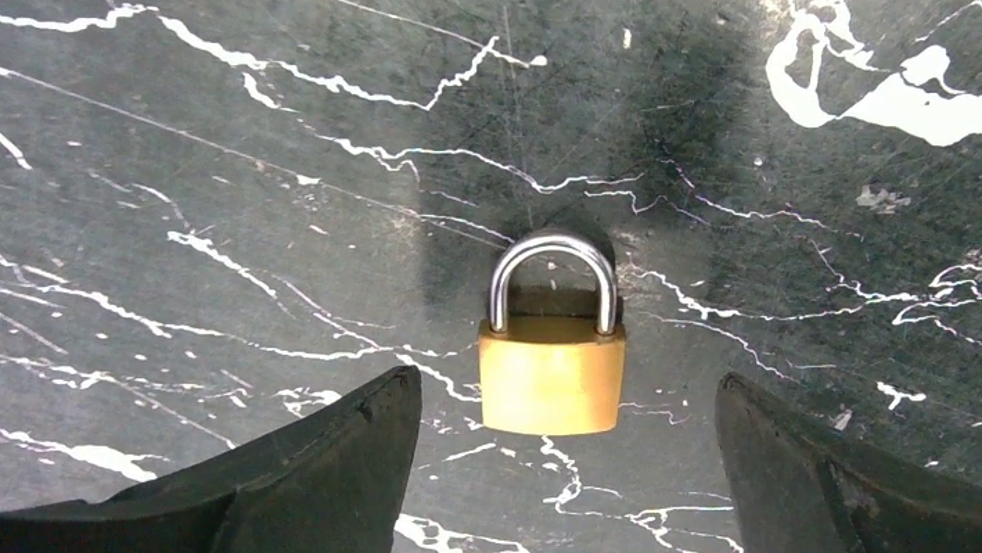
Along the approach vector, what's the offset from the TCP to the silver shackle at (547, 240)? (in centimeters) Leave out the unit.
1.9
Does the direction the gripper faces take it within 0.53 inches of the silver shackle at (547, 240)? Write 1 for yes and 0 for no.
0
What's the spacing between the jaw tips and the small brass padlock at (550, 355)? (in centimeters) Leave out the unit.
0.9
